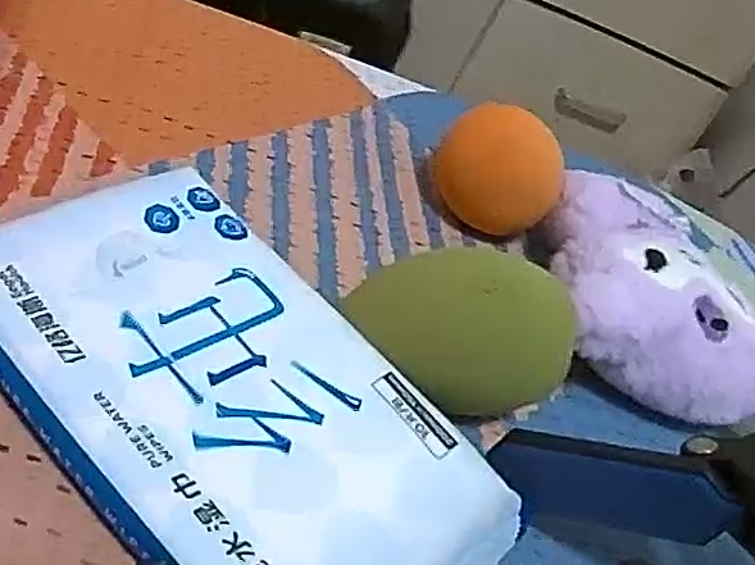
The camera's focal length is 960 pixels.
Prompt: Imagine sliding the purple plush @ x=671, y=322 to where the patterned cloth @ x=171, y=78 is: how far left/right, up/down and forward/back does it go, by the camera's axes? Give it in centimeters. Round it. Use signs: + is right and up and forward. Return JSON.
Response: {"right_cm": -14, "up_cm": 8, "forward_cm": 4}

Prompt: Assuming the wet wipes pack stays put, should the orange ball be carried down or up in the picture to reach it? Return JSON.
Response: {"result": "down"}

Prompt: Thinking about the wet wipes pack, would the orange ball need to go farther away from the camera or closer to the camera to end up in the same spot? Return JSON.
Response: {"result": "closer"}

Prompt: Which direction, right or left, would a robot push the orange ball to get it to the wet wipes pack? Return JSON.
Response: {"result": "left"}

